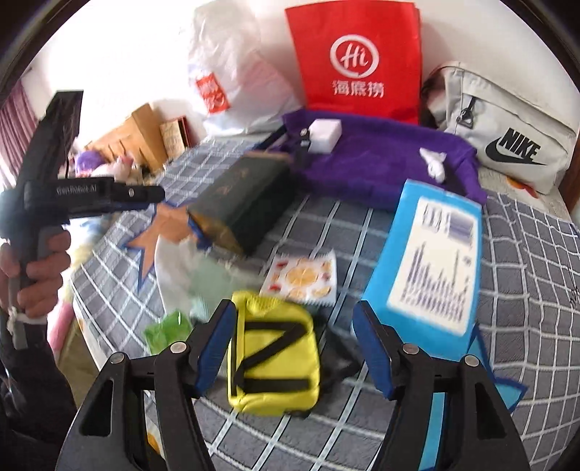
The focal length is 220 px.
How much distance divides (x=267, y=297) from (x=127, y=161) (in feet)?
3.743

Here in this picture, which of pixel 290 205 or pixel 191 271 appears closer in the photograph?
pixel 191 271

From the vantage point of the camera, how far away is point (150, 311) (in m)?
0.226

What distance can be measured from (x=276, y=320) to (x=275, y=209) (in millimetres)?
136

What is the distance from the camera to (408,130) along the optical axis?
320 millimetres

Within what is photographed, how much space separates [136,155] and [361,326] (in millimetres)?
1292

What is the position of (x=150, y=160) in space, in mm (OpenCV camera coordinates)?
(-653, -391, 808)

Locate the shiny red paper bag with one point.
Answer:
(357, 58)

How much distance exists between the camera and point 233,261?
25.1 cm

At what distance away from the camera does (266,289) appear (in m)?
0.192

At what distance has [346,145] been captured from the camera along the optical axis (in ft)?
1.132

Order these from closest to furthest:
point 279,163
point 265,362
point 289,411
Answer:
1. point 289,411
2. point 265,362
3. point 279,163

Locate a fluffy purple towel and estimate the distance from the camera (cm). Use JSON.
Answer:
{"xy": [381, 159], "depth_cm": 30.6}

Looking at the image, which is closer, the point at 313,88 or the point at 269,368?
the point at 269,368

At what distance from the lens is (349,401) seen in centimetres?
14.4

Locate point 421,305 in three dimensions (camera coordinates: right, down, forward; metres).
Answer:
(0.085, 0.039, 0.129)

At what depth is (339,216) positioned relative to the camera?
261 mm

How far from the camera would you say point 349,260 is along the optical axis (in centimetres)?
22.5

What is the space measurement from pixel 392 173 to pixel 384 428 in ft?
1.003
